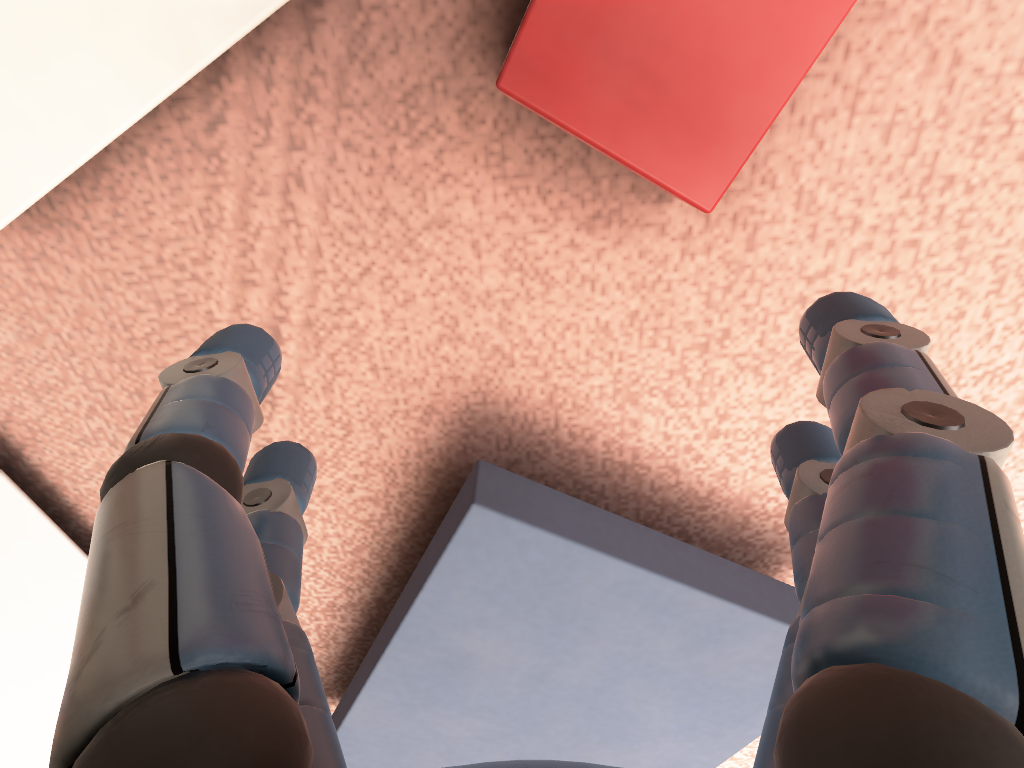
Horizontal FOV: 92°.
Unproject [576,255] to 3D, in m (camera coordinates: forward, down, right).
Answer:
(0.235, -0.061, 0.031)

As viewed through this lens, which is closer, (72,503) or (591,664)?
(591,664)

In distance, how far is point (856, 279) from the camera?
0.779ft

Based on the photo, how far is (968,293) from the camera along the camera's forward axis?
9.41 inches

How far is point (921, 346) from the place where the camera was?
0.301ft

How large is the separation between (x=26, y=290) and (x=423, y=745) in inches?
13.79

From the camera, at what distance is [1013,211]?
0.221 metres

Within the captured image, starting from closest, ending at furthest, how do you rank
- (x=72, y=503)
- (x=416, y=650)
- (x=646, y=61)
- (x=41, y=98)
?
(x=646, y=61) → (x=41, y=98) → (x=416, y=650) → (x=72, y=503)

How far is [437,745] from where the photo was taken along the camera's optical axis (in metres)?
0.325

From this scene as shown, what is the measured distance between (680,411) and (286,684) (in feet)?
0.830

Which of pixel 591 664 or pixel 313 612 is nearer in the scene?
pixel 591 664

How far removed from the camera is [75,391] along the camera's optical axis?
27.9 centimetres

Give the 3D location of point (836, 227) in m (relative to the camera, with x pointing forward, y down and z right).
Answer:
(0.226, -0.072, 0.149)

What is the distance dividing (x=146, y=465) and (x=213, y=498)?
13 mm

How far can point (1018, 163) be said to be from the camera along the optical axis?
0.695 feet

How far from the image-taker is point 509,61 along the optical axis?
16.1cm

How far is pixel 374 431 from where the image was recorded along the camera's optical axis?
286mm

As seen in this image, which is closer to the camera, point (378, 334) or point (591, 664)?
point (378, 334)

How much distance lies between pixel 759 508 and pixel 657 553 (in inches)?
3.62

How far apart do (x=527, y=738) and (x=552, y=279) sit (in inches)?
11.41

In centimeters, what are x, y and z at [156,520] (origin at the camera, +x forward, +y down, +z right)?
(6.0, 1.7, -4.4)

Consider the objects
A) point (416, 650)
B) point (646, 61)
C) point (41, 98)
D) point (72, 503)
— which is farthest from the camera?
point (72, 503)

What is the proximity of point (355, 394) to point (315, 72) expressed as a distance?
152 millimetres
